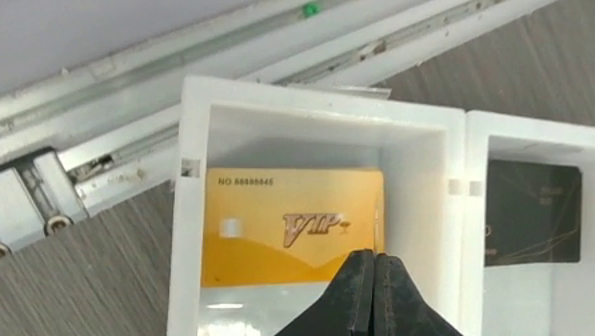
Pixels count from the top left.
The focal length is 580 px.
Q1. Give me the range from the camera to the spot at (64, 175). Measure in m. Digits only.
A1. 0.304

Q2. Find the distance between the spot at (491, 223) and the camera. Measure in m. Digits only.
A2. 0.297

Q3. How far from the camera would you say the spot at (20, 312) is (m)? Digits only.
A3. 0.278

